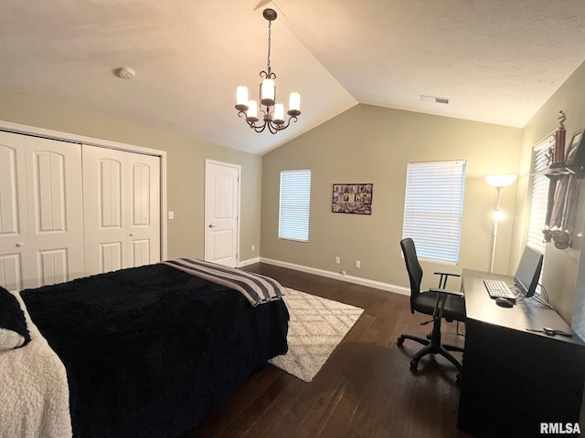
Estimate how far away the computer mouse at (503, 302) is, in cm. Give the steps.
Endpoints: (495, 300), (513, 305)
Physical span ≈ 13.7 cm
Span in pixels = √((513 - 495)² + (305 - 300)²) = 19 px
Focal length ≈ 250 px
Distance from the camera = focal length · physical span / span in pixels = 250 · 13.7 / 19 = 180.3 cm
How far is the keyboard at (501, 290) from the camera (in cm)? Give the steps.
Endpoints: (483, 281), (516, 298)
Physical span ≈ 30.7 cm
Span in pixels = √((516 - 483)² + (298 - 281)²) = 37 px
Distance from the camera = focal length · physical span / span in pixels = 250 · 30.7 / 37 = 207.4 cm
